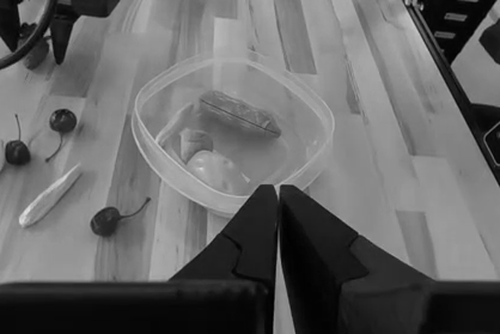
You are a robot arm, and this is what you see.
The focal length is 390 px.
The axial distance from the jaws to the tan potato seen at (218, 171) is 0.221 m.
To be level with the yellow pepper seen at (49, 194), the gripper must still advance 0.193 m.
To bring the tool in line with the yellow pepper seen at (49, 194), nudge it left.
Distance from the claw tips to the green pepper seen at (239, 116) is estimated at 0.286 m.
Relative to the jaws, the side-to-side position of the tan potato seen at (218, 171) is 0.038 m left.
